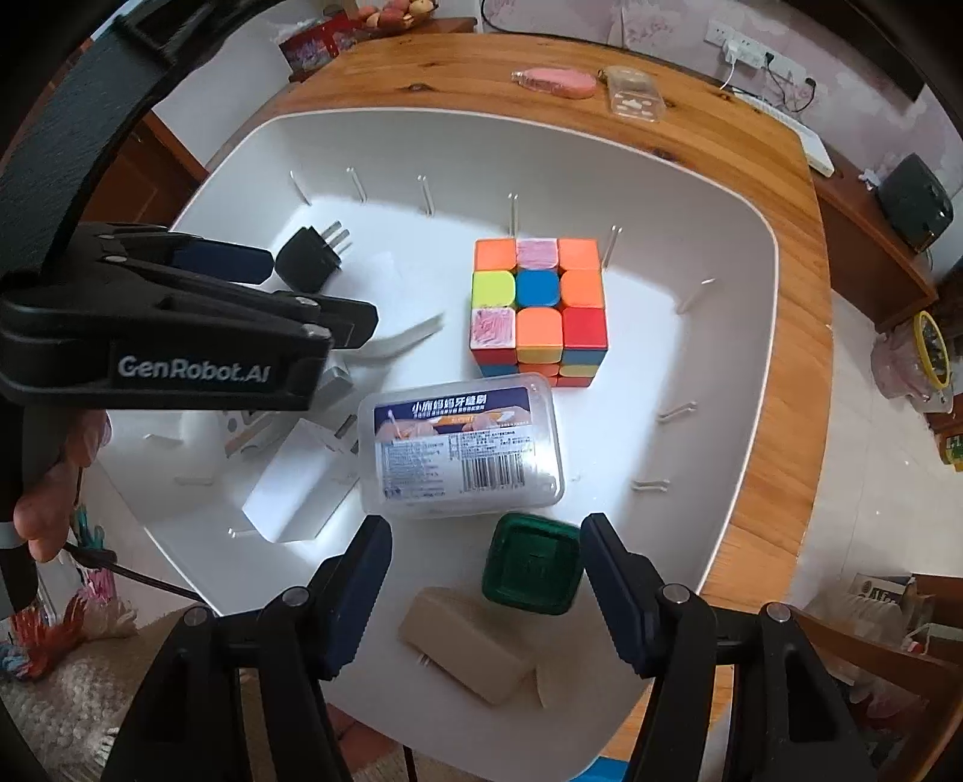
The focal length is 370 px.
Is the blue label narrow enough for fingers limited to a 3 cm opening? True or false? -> false
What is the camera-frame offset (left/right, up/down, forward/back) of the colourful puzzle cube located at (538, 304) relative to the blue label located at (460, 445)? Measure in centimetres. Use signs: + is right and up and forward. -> +3.1, +5.5, -1.3
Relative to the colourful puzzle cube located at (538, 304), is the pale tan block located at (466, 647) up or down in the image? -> down
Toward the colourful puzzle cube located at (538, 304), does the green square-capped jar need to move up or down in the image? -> up
